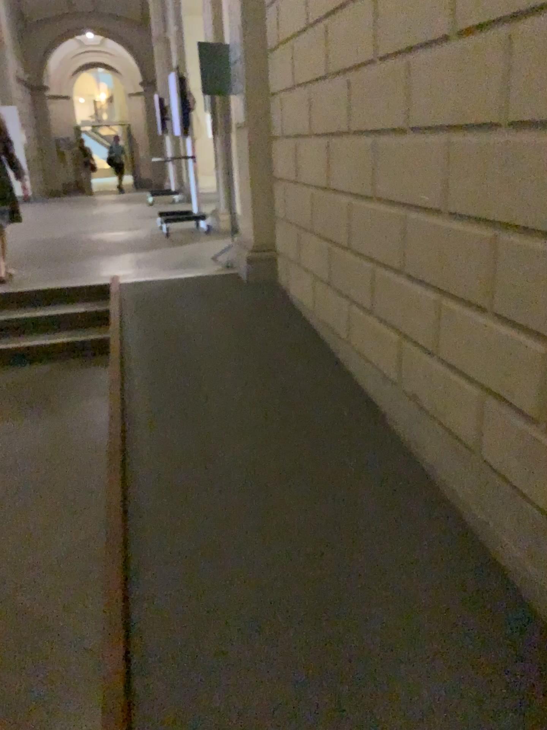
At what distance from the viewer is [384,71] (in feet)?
8.34

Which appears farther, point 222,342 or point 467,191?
point 222,342

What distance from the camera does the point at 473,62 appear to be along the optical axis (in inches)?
74.6

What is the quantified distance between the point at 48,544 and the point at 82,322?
110 inches

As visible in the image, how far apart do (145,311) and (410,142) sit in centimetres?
253

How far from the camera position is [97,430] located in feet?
11.0

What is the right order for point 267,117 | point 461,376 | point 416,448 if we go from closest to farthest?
point 461,376, point 416,448, point 267,117

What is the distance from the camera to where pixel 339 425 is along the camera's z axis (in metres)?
2.92

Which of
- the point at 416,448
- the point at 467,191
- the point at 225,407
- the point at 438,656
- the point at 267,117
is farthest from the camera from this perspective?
the point at 267,117

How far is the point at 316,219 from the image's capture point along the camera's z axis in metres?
3.74

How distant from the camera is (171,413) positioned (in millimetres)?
3049

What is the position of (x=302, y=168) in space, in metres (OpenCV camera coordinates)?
(0.19, -1.20, 3.90)

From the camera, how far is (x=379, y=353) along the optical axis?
118 inches

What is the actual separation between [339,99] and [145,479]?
6.79ft

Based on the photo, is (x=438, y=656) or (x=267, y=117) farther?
(x=267, y=117)

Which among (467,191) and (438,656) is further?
(467,191)

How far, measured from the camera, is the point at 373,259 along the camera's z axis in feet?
9.58

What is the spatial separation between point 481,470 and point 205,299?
2868mm

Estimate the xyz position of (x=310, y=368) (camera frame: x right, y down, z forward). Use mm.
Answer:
(218, 62, 3494)

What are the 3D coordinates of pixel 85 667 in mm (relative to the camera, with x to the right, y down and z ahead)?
(-553, 918, 1819)

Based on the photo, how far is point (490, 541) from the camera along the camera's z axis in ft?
6.82

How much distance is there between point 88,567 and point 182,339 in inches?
74.1

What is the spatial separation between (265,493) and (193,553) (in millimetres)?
414
